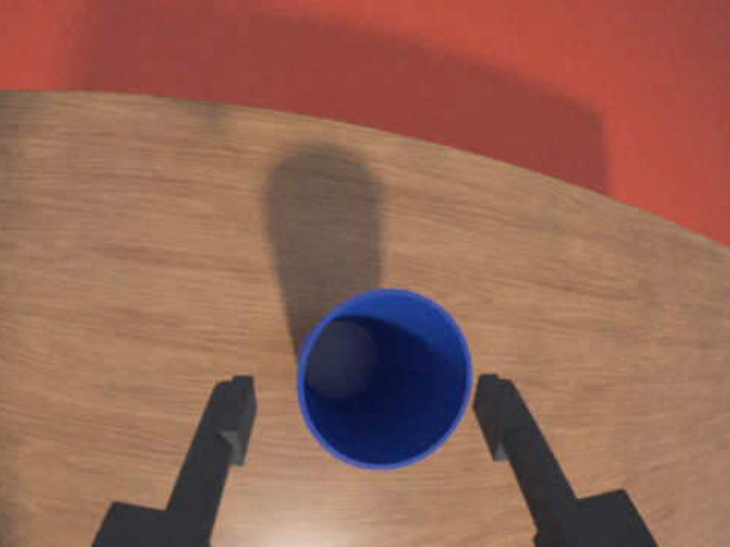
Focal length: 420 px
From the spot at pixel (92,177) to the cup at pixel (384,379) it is 0.271 m.
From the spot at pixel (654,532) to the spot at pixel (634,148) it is 1.411 m.
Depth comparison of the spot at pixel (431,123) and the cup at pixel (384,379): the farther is the spot at pixel (431,123).
